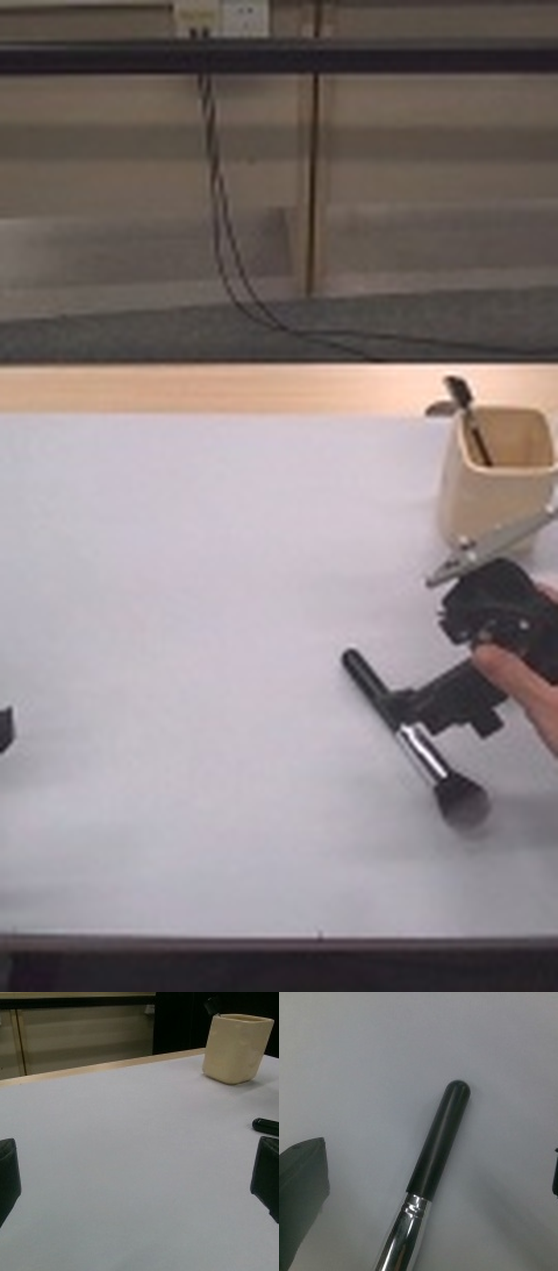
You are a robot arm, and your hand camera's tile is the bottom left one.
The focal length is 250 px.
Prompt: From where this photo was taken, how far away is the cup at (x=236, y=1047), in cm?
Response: About 44.0 cm.

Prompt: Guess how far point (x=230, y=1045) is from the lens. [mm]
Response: Close to 446 mm.

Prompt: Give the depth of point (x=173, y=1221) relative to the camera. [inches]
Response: I'd say 8.1 in.

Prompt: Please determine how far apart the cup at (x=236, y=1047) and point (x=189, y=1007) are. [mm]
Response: Somewhere around 1123 mm.

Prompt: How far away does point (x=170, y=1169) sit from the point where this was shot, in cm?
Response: 26.1 cm from the camera.

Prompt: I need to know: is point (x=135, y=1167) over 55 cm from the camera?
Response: No.

